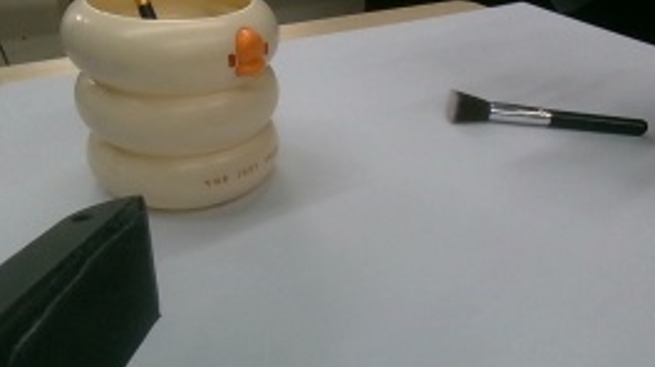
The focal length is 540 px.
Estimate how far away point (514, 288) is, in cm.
25.2
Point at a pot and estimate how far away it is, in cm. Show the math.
Position in the image: (169, 90)
Edge pixels: (75, 95), (276, 95)
Apparent size = 276 − 75 = 201 px
Real size ≈ 9.6 cm
Depth = focal length × real size ÷ apparent size = 540 × 9.6 ÷ 201 = 25.8 cm
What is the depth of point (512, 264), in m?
0.27
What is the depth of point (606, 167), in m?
0.36
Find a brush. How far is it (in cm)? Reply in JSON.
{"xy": [544, 117], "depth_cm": 39.5}
